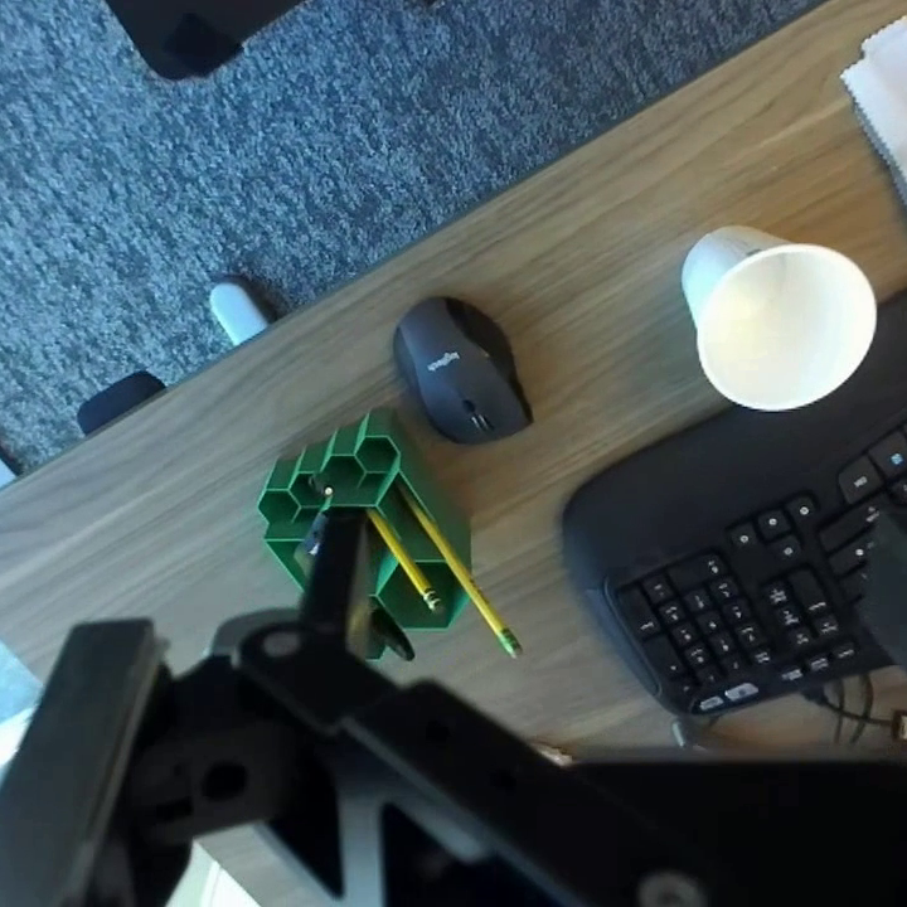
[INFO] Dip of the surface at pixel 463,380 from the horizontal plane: 5 degrees
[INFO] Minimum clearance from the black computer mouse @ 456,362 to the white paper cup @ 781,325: 103 mm
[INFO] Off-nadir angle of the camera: 25 degrees
